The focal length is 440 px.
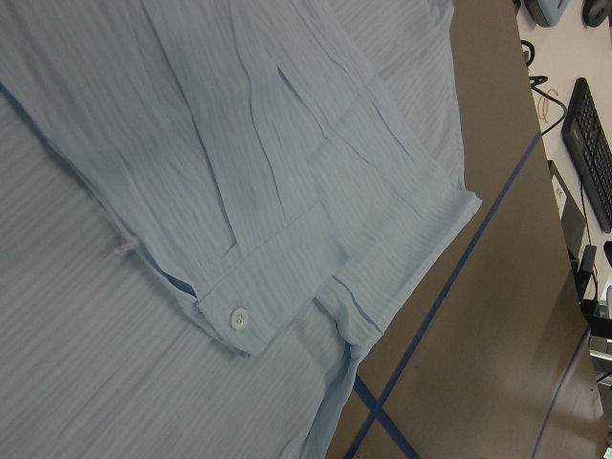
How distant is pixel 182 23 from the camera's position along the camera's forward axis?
22.1 cm

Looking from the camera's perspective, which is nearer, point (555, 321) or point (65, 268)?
point (65, 268)

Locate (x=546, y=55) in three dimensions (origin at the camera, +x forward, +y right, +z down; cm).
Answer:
(79.4, 43.0, -31.6)

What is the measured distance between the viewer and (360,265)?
0.333 m

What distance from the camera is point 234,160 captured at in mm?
249

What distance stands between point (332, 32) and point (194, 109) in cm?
11.9

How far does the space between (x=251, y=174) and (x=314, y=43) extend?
97 mm

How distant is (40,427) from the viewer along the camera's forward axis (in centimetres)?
19.5

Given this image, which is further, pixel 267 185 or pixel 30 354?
pixel 267 185

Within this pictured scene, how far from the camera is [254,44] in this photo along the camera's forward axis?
25.2cm

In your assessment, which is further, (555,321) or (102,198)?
(555,321)

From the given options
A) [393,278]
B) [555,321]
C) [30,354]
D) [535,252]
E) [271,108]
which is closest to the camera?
[30,354]

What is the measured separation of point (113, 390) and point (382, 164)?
0.236 meters

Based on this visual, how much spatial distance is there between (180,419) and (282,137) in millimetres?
172

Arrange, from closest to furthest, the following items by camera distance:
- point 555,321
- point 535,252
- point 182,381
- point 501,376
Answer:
point 182,381
point 501,376
point 535,252
point 555,321

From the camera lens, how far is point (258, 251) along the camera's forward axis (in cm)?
26.6

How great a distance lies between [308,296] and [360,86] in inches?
6.02

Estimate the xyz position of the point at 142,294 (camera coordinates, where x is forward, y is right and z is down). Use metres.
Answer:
(0.223, -0.082, 0.031)

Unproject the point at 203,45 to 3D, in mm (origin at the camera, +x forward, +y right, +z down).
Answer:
(230, -53, -97)

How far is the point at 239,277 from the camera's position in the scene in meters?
0.258

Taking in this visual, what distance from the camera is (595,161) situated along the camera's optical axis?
1008 mm

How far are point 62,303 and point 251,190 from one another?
0.113 m

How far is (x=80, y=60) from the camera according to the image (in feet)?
0.628
